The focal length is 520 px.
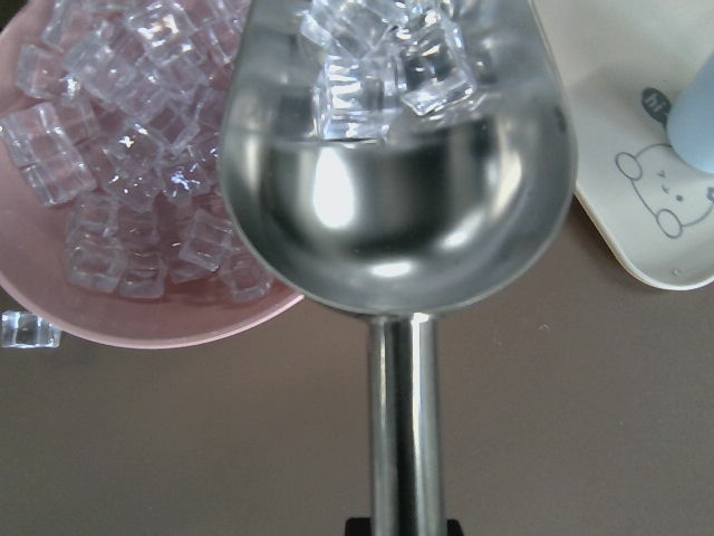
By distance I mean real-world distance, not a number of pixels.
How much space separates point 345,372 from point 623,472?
0.159 meters

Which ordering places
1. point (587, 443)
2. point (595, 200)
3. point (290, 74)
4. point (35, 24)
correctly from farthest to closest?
point (595, 200) > point (587, 443) > point (35, 24) > point (290, 74)

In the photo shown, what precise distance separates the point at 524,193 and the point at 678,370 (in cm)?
17.7

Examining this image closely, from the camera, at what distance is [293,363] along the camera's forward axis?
29.8 cm

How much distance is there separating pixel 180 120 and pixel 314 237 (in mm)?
150

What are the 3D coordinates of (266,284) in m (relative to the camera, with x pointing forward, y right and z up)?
(0.270, -0.048, -0.009)

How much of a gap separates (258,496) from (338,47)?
233 mm

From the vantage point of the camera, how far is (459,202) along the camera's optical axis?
0.172m

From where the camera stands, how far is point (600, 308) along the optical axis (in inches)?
11.66

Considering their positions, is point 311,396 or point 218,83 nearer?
point 218,83

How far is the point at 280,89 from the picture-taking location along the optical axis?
0.171 m

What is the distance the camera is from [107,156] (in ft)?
0.893

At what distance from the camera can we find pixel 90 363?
30.4 cm

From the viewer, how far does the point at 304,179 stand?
166mm

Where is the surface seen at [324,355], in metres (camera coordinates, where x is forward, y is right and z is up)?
(0.298, -0.020, -0.052)

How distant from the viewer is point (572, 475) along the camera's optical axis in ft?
0.912

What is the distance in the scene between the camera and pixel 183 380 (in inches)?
11.79

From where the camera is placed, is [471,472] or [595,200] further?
[595,200]

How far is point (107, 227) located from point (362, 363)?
0.156 m

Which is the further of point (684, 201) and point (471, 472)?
point (684, 201)

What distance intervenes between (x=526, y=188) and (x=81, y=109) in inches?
8.79

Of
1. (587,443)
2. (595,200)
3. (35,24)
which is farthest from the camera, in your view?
(595,200)

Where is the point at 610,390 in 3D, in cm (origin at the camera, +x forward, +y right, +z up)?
(28.6, 14.0, -6.9)
